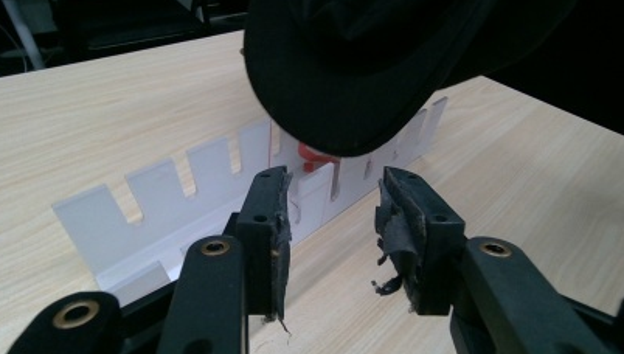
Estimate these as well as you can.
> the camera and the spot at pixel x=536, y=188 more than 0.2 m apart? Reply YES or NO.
YES.
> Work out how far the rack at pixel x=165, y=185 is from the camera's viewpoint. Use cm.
21.2 cm.
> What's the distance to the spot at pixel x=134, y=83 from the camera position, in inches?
15.8 in.
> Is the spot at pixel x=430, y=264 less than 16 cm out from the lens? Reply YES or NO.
YES.
